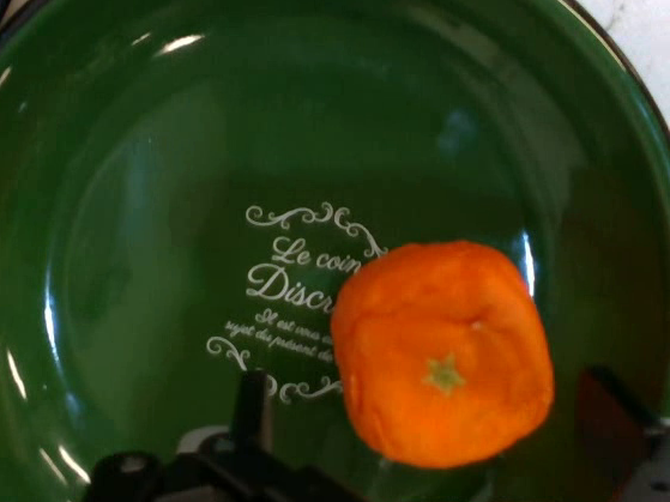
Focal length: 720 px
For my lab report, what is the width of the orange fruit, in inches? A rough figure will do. 2 inches
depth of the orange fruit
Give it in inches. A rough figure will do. 7 inches
